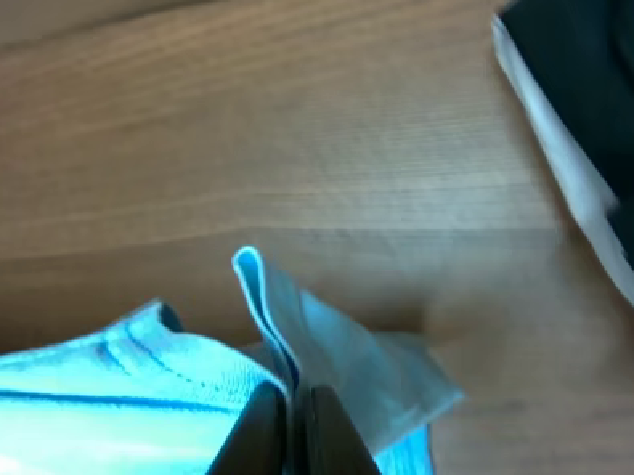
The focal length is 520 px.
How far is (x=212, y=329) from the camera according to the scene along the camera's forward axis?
0.319 metres

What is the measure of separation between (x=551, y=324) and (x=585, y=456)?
65 mm

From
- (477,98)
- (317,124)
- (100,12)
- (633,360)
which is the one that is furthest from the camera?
(100,12)

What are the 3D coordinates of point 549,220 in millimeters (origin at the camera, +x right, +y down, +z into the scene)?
(121, -9, 276)

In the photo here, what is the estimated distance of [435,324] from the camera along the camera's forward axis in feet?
0.940

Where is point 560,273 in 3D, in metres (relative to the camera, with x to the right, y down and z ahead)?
(0.125, 0.018, 0.273)

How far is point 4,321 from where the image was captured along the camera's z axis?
359 millimetres

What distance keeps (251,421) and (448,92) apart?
0.841ft

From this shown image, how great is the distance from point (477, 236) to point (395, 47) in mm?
119

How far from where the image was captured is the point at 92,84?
1.166ft

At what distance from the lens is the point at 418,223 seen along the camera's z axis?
0.293 m

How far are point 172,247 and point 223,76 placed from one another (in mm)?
115

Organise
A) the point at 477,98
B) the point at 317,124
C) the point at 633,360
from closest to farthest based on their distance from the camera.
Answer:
the point at 633,360 < the point at 477,98 < the point at 317,124

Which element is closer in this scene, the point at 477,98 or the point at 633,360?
the point at 633,360

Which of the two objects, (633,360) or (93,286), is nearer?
(633,360)

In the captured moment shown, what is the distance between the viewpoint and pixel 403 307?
0.292 meters

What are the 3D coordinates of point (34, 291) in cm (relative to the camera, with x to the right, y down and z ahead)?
(-19.7, 3.8, 35.4)

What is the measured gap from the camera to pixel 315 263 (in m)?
0.306

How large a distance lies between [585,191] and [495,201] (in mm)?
56

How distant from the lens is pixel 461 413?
0.280 m

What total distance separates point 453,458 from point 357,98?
8.10 inches

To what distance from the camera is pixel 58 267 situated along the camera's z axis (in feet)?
1.150
